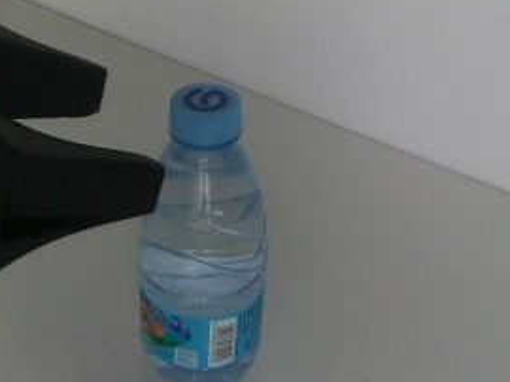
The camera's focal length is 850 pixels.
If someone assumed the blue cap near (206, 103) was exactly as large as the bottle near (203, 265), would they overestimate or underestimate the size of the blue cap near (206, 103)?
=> Overestimate.
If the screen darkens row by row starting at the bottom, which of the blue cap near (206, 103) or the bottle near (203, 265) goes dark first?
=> The bottle.
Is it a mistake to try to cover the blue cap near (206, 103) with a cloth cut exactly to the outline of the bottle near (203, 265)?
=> No.
